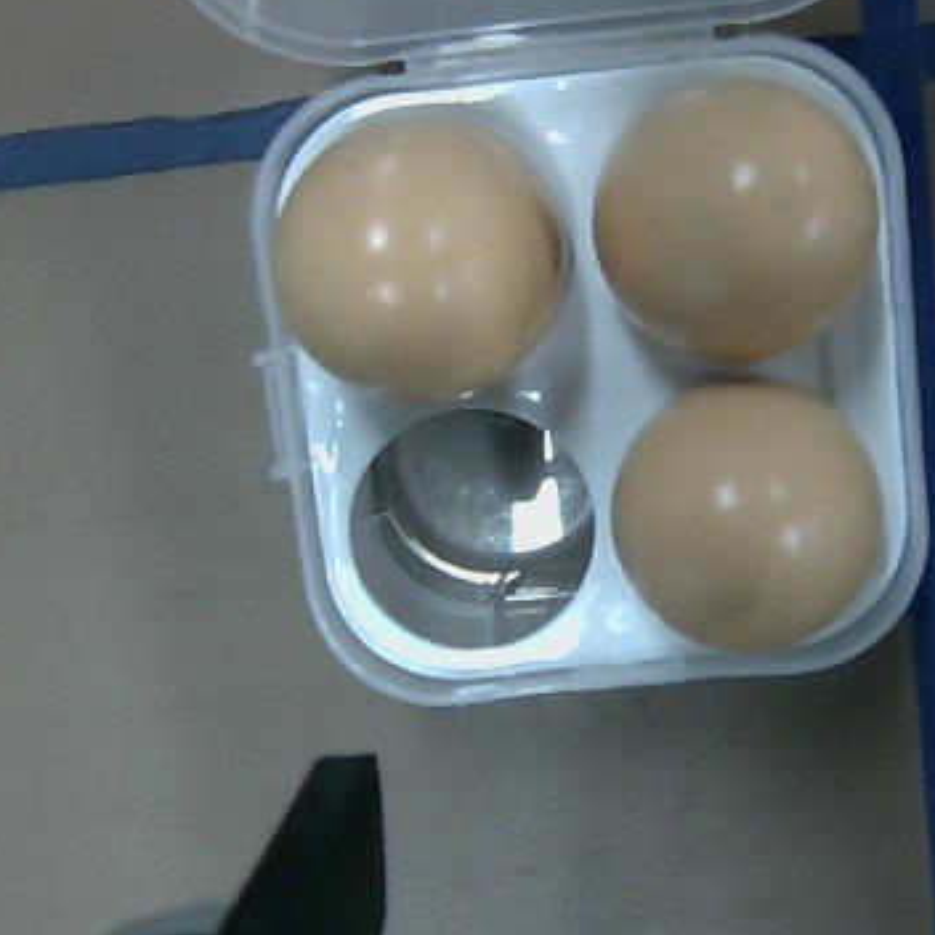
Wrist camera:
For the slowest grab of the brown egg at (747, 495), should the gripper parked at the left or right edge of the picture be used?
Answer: left
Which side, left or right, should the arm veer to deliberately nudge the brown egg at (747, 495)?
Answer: right
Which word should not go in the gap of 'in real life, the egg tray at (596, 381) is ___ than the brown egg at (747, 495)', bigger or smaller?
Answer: smaller
